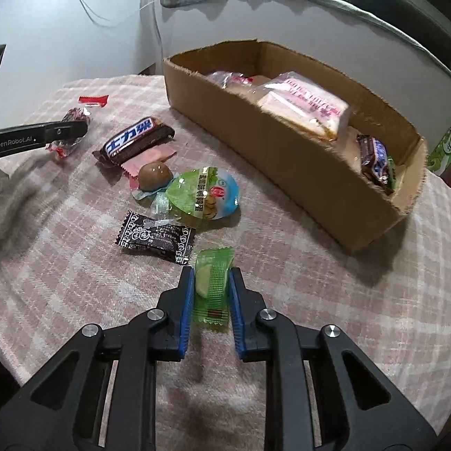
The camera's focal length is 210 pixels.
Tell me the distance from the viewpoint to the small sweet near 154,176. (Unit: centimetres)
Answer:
16.0 centimetres.
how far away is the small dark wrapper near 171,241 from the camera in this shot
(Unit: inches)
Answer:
5.6 inches.
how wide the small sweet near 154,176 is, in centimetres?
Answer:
2.7 centimetres.
